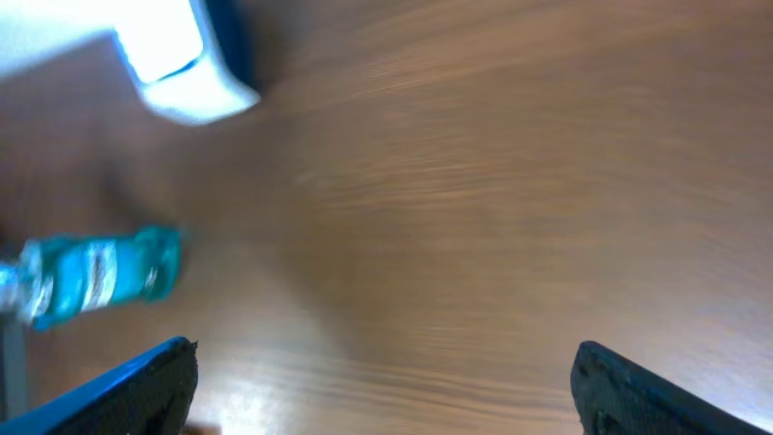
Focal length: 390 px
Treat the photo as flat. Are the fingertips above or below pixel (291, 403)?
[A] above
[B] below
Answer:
[A] above
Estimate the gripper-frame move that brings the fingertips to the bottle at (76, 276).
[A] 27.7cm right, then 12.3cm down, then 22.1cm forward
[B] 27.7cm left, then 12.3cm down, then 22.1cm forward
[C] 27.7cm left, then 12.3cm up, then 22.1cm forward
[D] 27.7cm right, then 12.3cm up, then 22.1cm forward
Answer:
[B] 27.7cm left, then 12.3cm down, then 22.1cm forward
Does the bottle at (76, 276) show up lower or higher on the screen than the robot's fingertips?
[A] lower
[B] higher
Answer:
[B] higher
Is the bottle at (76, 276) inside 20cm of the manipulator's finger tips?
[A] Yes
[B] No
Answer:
[B] No
